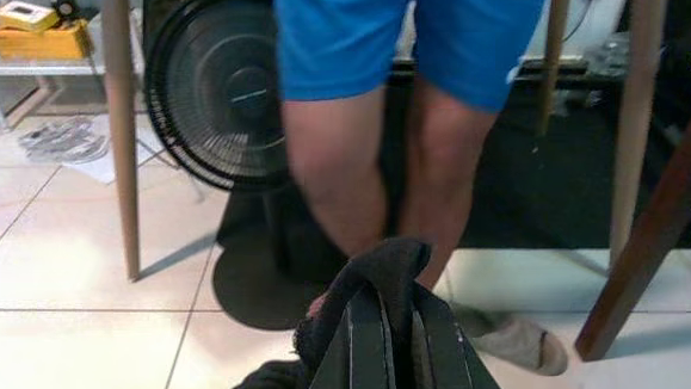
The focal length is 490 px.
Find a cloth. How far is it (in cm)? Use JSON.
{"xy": [340, 4], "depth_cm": 48.5}
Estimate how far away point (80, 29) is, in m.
1.429
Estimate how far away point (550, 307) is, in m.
0.985
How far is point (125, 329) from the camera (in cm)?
96.4
